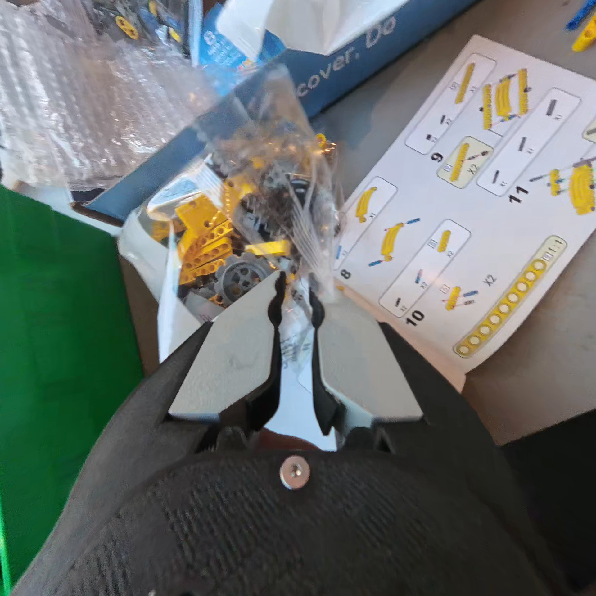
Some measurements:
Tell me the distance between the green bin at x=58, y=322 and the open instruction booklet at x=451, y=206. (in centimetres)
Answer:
27.0 centimetres
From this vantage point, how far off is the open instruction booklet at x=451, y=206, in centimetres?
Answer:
16.1 centimetres
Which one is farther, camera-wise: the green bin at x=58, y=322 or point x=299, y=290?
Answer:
the green bin at x=58, y=322
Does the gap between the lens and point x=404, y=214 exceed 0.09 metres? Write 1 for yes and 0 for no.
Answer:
1
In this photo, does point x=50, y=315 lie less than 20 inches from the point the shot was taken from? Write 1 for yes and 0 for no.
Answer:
1
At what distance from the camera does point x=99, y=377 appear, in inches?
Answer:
7.2 inches
